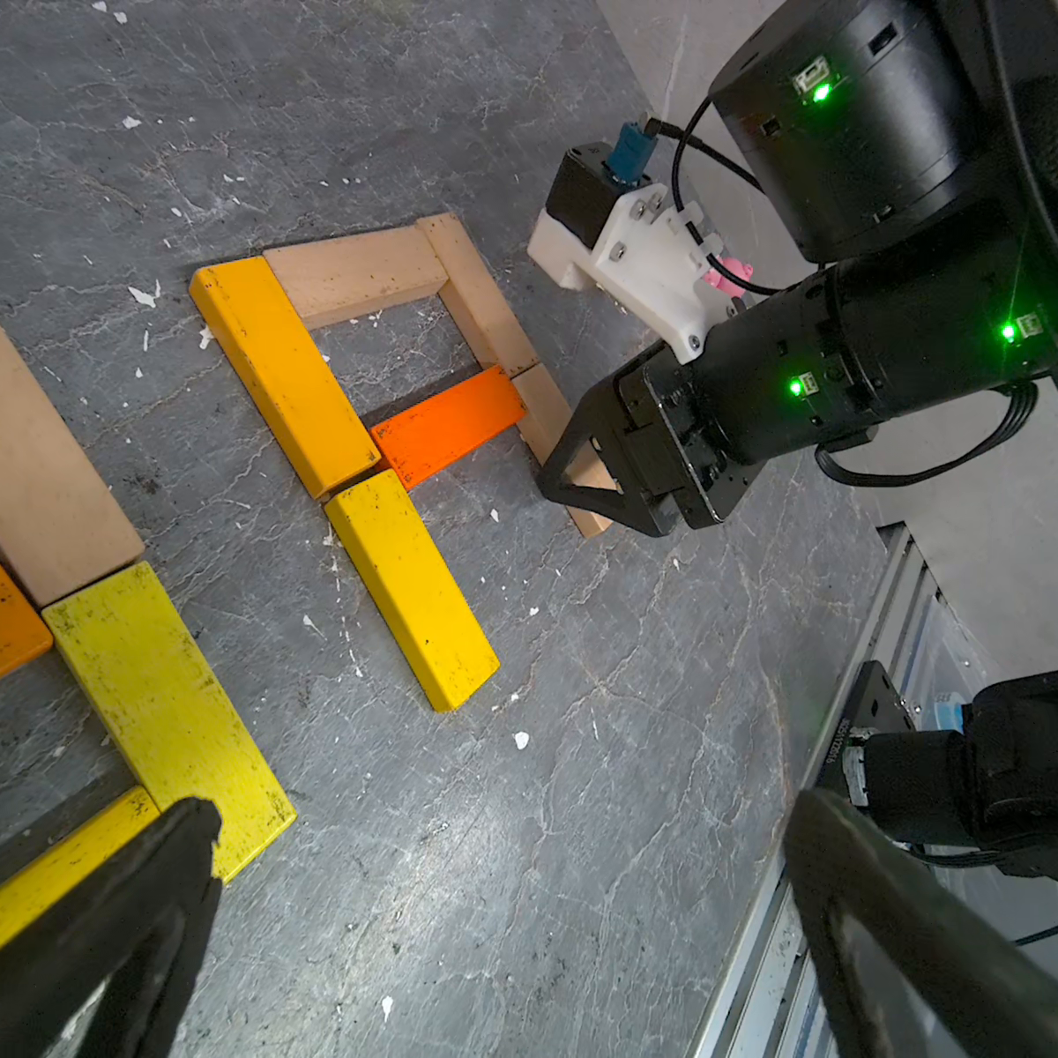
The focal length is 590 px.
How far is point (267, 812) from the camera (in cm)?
18.0
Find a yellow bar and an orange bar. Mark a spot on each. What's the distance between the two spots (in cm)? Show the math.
Yellow bar: at (122, 637), depth ≈ 17.2 cm
Orange bar: at (446, 428), depth ≈ 27.0 cm
Difference in the image plane ≈ 10.9 cm
Depth difference = 27.0 - 17.2 = 9.8 cm
Straight-line distance = √(difference in the image plane² + depth difference²) = √(10.9² + 9.8²) = 14.7 cm
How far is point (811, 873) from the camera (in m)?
0.09
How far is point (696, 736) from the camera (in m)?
0.33
